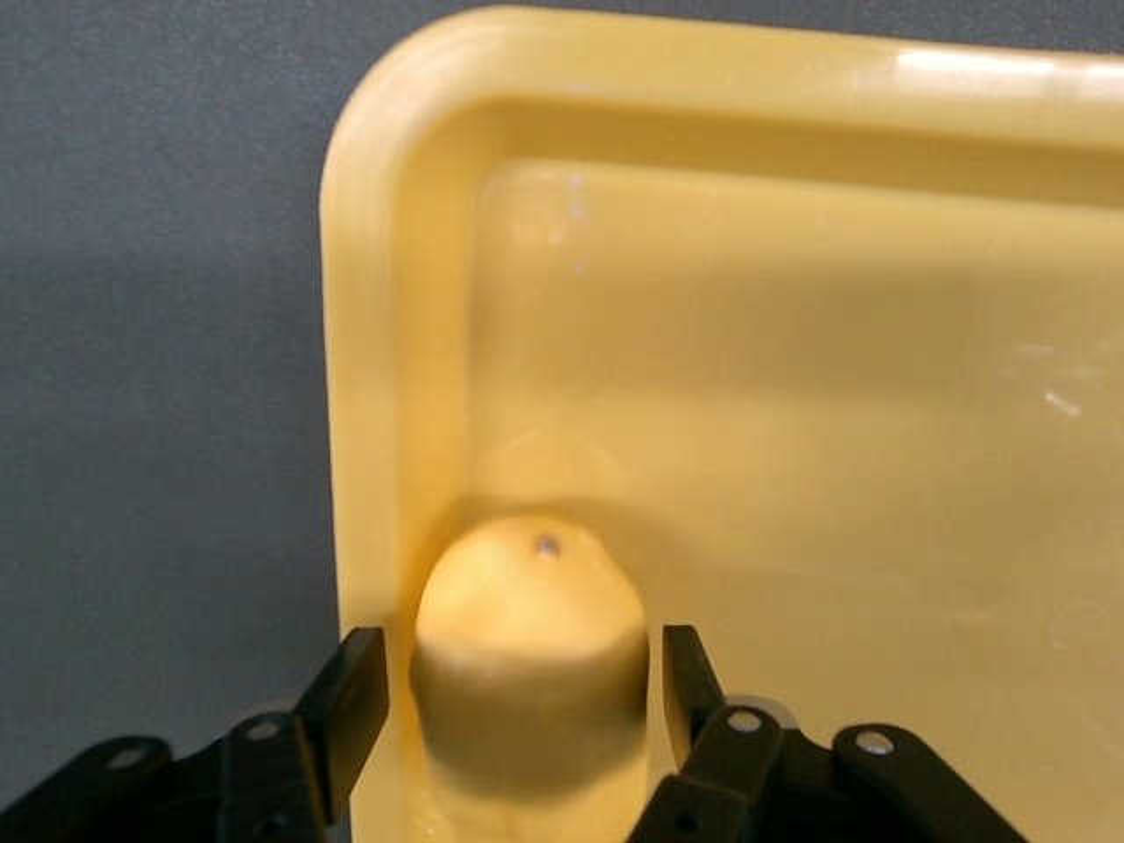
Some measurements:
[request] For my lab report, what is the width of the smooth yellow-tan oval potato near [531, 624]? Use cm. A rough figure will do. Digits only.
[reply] 5
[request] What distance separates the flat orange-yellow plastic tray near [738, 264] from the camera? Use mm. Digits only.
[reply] 156
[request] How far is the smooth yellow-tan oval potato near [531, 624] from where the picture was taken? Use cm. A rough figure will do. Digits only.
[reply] 14
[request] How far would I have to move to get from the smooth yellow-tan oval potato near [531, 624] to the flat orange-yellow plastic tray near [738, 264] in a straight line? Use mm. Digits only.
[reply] 92
